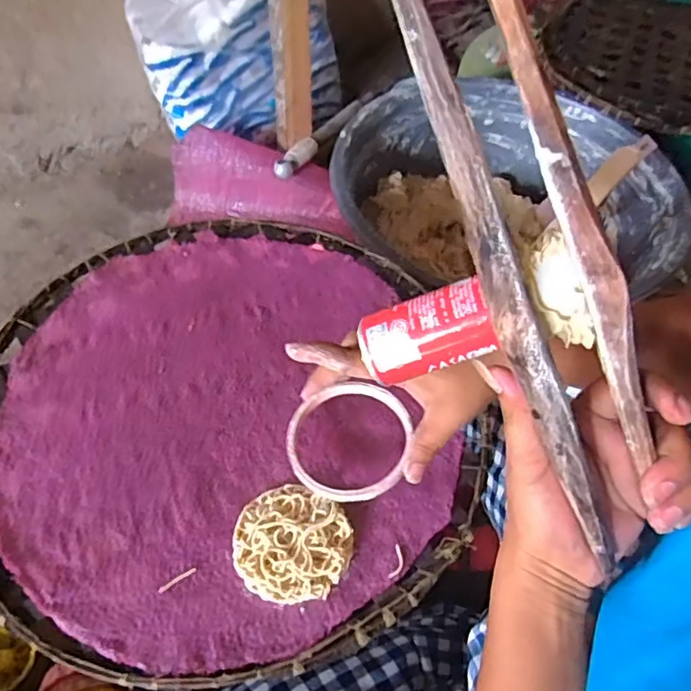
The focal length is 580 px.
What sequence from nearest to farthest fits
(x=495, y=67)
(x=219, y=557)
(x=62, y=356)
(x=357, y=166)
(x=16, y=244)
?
(x=219, y=557), (x=62, y=356), (x=357, y=166), (x=16, y=244), (x=495, y=67)

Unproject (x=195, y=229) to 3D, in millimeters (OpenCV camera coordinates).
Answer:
(-138, -105, 563)

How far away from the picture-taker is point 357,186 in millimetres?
800

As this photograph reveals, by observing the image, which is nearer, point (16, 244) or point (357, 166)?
point (357, 166)

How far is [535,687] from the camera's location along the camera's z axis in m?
0.264

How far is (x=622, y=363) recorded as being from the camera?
23.2 cm

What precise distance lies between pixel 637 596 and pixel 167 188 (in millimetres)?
870

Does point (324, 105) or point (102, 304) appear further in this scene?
point (324, 105)

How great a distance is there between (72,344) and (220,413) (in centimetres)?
13.6

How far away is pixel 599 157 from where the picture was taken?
31.43 inches

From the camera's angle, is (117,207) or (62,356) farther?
(117,207)

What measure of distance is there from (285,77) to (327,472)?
60.1 cm

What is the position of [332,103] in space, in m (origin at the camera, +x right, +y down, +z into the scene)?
(-0.019, -0.387, 0.988)

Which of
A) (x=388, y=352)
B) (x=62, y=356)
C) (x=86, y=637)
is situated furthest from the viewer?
(x=62, y=356)

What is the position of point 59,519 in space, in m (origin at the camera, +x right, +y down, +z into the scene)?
(-0.187, 0.115, 0.384)

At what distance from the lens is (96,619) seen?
34.2 cm

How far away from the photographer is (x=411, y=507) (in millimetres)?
396

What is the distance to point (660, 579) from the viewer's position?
0.267 meters

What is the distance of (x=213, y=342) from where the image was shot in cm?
48.7

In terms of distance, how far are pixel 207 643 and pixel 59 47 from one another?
2.794 feet

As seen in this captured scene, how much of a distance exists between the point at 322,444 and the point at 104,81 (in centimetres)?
79.3

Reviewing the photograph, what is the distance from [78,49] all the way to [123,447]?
0.727 m

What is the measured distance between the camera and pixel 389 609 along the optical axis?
354 millimetres
